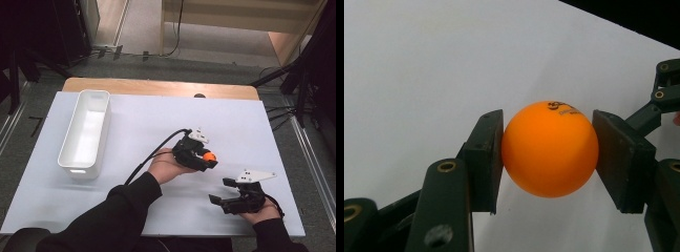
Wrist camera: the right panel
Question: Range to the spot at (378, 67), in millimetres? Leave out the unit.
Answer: 197

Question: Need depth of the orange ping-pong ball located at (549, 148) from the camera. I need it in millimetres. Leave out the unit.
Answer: 81

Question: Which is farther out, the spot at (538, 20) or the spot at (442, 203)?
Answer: spot at (538, 20)

